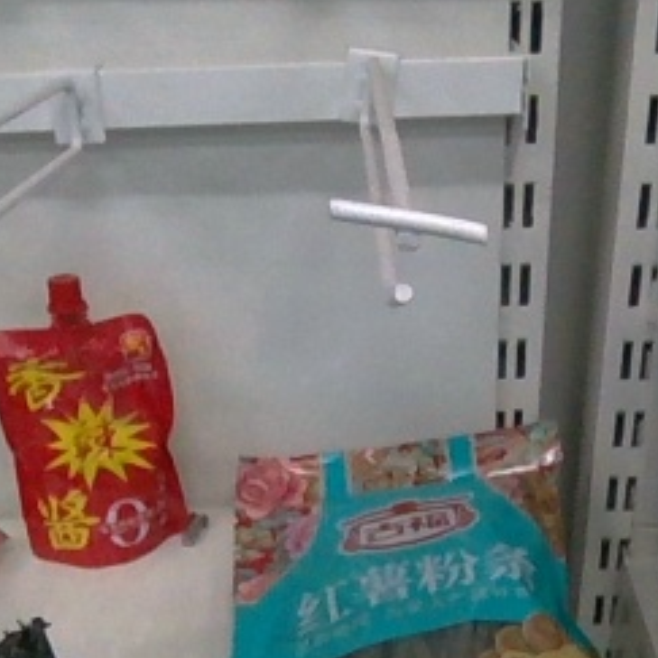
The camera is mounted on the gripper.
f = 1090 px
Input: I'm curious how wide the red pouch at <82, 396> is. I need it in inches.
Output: 3.7 inches
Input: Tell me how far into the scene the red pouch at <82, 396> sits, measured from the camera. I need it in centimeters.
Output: 60.1 centimeters
